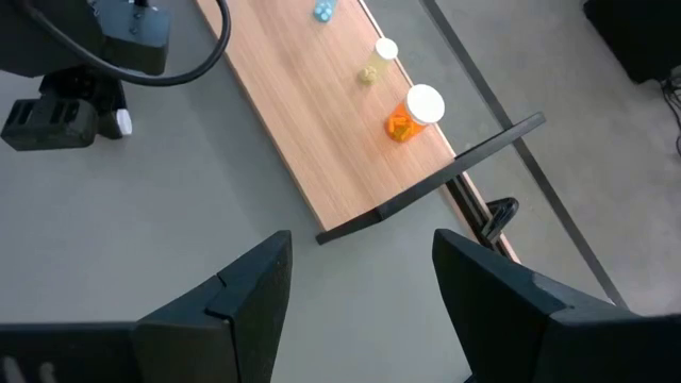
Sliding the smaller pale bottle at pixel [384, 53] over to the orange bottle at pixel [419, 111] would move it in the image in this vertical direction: down.
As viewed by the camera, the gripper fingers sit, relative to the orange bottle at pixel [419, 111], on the left.
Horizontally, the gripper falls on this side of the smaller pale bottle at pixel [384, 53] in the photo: left
